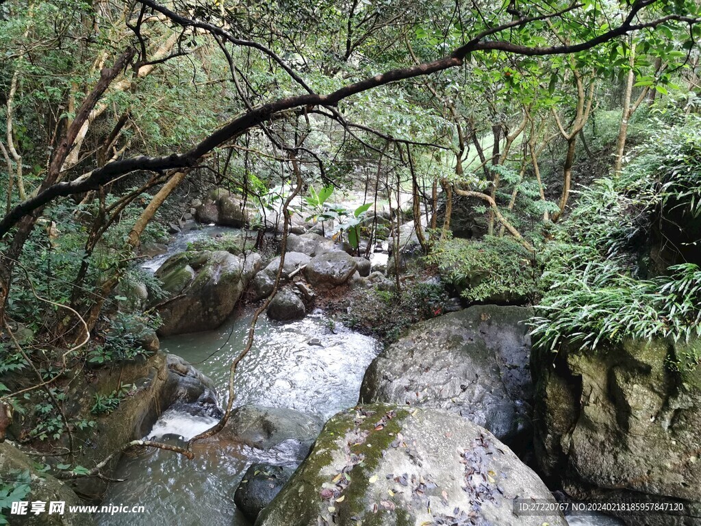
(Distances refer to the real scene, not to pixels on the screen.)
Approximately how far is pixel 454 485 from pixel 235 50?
763 cm

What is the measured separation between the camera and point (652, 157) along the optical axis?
4590 mm

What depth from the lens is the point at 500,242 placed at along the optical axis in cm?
640

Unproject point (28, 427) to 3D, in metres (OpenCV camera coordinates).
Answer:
(-3.17, 1.61, 3.60)

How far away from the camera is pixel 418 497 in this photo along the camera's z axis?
113 inches

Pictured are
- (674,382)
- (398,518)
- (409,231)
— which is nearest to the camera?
(398,518)

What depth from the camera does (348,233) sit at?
11.8 meters

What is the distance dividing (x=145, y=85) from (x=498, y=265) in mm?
6457

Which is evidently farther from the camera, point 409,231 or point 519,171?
point 409,231

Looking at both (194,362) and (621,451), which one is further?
(194,362)

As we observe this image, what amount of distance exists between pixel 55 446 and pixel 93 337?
1240 millimetres

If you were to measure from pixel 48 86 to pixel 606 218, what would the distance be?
781cm

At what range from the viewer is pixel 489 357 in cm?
521

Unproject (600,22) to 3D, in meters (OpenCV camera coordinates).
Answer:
(2.72, -2.62, 3.98)

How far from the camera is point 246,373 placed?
6484 mm

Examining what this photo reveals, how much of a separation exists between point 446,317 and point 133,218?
514 centimetres

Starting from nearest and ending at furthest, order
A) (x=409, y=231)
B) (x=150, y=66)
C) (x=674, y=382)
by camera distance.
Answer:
(x=674, y=382) < (x=150, y=66) < (x=409, y=231)

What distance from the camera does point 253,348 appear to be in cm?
717

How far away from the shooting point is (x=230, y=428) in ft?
15.9

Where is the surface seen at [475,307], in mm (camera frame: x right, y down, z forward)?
(1988, 714, 5816)

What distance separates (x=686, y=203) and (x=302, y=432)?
5152 millimetres

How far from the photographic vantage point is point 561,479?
393 cm
